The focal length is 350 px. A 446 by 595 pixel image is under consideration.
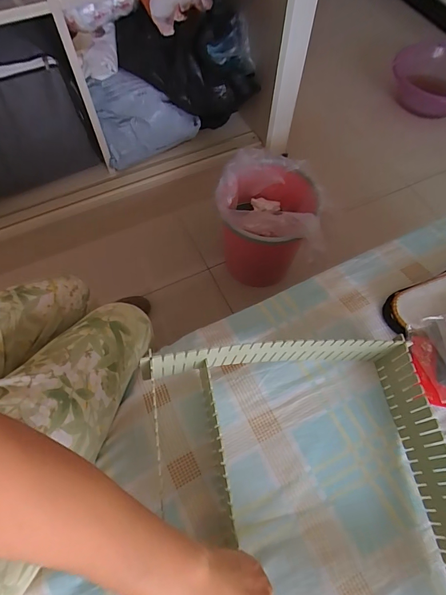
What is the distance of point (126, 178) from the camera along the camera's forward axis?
41.60 inches

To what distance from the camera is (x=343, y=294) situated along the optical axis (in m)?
0.52

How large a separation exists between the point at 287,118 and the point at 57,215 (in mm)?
756

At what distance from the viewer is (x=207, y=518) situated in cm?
39.6

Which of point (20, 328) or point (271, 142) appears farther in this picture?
point (271, 142)

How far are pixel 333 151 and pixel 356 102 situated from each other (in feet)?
0.92

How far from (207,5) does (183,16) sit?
0.07m

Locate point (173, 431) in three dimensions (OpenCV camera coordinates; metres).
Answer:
(-0.061, 0.165, 0.436)

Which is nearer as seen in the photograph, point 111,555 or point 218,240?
point 111,555

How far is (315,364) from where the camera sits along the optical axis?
46.8cm

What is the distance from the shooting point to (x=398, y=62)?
1368 mm

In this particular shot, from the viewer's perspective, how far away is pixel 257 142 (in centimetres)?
115.0

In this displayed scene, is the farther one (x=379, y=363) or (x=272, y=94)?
(x=272, y=94)

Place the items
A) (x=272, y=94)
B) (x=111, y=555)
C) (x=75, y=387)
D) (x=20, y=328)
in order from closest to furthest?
(x=111, y=555)
(x=75, y=387)
(x=20, y=328)
(x=272, y=94)

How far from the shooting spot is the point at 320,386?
45.6cm

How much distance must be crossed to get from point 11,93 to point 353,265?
822mm

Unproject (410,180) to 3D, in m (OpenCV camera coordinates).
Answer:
(0.661, -0.412, 1.243)

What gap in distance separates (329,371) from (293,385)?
0.173ft

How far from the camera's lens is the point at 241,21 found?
3.115 ft

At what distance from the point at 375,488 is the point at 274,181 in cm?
68.5

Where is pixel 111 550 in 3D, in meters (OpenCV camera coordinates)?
(-0.070, 0.159, 0.222)

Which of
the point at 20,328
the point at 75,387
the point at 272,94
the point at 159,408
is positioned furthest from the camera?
the point at 272,94

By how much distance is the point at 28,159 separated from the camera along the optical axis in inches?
36.28
